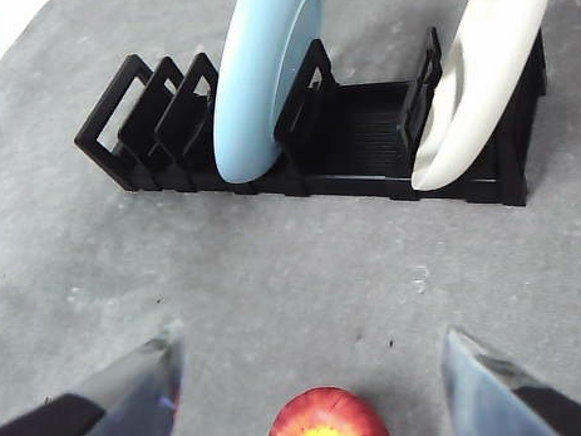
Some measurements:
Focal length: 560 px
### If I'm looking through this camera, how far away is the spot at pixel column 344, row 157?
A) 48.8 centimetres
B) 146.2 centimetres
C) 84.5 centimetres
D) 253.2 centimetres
A) 48.8 centimetres

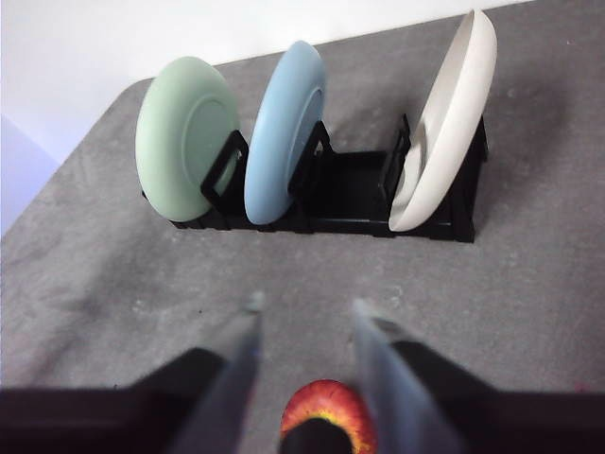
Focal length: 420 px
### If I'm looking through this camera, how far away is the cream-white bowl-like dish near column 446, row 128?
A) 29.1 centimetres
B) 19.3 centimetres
A) 29.1 centimetres

